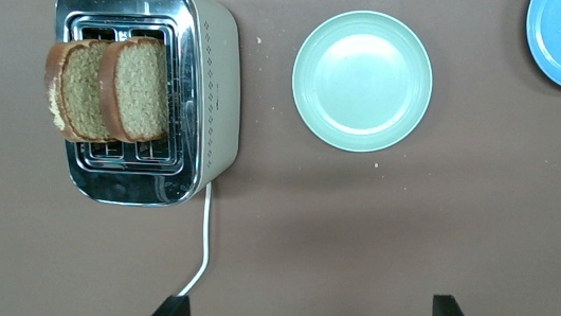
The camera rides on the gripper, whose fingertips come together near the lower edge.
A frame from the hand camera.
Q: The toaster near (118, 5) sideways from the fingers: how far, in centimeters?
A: 21.7 cm to the left or so.
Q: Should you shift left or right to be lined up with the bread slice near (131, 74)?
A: left
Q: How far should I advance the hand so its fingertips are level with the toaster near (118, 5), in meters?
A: About 0.270 m.
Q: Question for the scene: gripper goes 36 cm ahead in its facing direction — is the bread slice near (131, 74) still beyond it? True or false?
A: false
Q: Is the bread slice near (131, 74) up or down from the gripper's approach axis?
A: Move the gripper up.
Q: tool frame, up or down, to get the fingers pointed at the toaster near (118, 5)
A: You'd move up.
